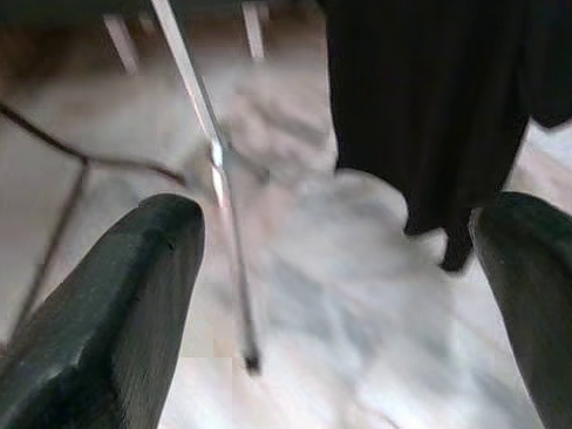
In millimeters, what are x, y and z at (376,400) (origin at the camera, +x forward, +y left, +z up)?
(751, -144, -291)

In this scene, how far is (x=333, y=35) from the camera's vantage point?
2.191ft

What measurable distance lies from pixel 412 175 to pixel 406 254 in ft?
0.663

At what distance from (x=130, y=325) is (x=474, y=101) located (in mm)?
550

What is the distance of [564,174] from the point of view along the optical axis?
967 mm

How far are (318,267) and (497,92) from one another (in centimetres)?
50.3

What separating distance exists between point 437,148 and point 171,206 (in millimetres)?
602

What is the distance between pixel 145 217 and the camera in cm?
8.6

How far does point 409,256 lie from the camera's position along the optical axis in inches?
35.16

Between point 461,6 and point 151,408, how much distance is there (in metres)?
0.508

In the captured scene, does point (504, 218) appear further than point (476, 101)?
No

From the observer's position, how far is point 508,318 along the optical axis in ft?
0.286

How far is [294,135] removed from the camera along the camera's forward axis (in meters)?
1.140

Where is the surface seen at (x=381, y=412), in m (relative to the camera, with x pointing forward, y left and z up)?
(0.739, -0.149, -0.305)

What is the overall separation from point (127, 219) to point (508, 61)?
47.3 centimetres

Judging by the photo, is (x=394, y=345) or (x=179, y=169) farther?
(x=179, y=169)

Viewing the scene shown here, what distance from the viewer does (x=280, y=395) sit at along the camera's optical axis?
0.774 meters

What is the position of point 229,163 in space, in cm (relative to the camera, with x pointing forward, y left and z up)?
(68.6, 8.0, 7.4)

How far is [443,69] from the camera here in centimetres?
54.1

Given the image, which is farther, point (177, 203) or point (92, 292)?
point (177, 203)

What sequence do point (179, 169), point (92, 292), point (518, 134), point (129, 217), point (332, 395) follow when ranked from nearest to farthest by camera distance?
point (92, 292), point (129, 217), point (518, 134), point (332, 395), point (179, 169)

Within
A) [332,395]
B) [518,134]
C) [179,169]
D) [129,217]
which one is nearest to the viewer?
[129,217]

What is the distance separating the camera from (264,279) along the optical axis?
90.5cm
